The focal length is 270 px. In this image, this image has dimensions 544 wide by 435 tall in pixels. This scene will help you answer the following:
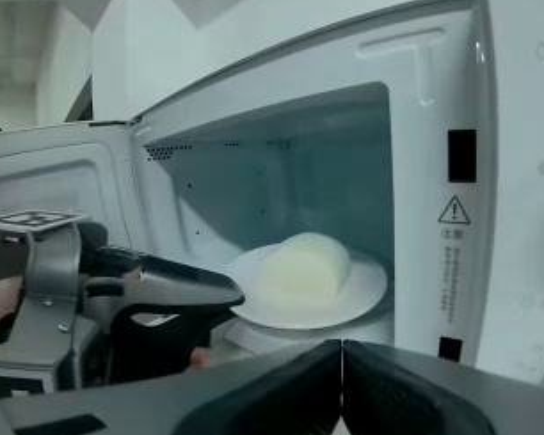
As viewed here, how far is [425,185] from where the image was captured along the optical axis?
9.8 centimetres

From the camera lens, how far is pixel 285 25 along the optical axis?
0.455 meters

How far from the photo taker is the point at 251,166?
0.419m

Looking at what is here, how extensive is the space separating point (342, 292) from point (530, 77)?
0.213 m

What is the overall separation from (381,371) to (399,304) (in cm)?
5.4

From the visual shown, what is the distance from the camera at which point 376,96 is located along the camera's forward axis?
0.114m

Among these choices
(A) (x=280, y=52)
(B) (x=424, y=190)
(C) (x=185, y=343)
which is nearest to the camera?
(B) (x=424, y=190)

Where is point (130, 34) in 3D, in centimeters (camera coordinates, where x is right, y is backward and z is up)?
(-34.8, -54.5, 40.5)

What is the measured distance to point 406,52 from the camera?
89 mm

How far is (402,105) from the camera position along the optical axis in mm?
97

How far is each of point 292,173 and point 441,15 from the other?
390 mm

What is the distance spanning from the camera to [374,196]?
36.7 centimetres

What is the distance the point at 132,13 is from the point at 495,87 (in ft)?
2.499

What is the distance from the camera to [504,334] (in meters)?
0.063

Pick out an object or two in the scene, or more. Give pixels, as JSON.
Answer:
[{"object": "white plate", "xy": [356, 290]}]

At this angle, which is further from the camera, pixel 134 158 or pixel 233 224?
pixel 233 224

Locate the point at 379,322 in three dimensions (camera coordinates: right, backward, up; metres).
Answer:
(0.083, -0.197, -0.086)

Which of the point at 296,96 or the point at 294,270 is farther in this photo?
the point at 294,270
